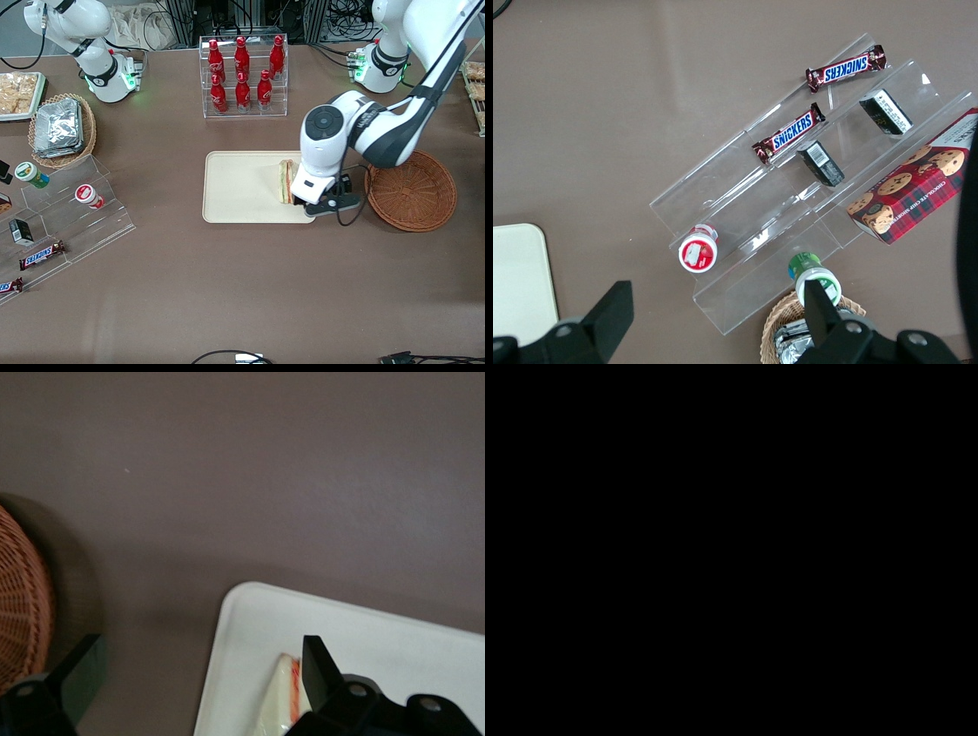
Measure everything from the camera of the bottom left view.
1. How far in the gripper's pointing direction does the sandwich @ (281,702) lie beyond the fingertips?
16.0 centimetres
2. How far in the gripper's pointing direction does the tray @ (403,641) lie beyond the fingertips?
16.3 centimetres
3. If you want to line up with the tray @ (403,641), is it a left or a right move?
right
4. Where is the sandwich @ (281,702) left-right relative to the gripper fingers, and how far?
6.5 centimetres to the right
